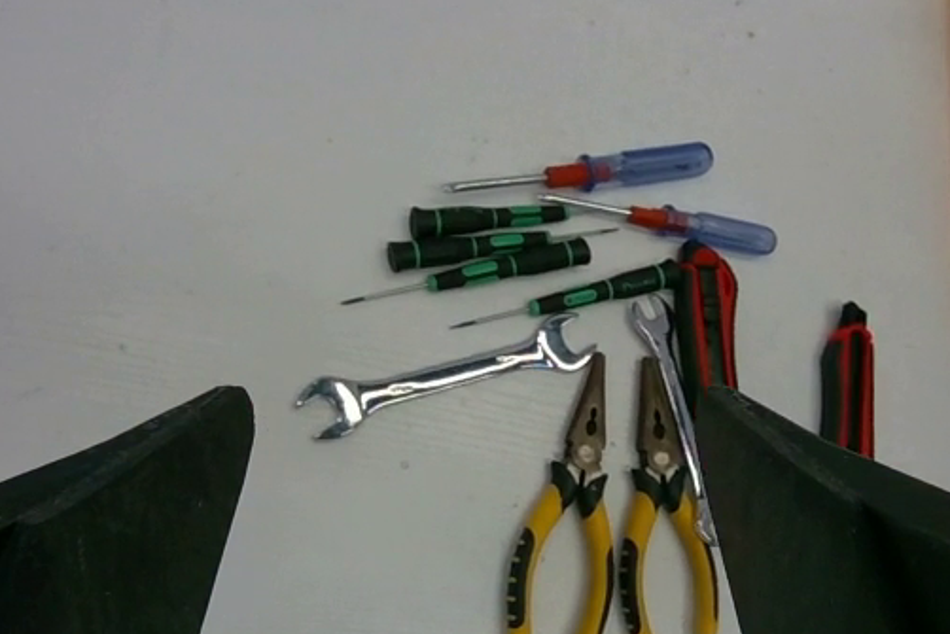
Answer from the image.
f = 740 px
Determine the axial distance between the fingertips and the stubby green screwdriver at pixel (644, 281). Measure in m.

0.217 m

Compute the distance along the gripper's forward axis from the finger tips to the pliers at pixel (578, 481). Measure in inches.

4.2 in

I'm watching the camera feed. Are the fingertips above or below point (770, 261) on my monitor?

Below

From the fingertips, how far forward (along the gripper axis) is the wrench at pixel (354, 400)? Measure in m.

0.130 m

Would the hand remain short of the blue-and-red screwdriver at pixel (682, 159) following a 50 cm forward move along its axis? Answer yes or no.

No

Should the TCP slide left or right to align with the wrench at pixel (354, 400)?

Left

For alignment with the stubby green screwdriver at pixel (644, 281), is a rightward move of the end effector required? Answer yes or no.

Yes

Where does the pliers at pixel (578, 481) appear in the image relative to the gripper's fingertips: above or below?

Below

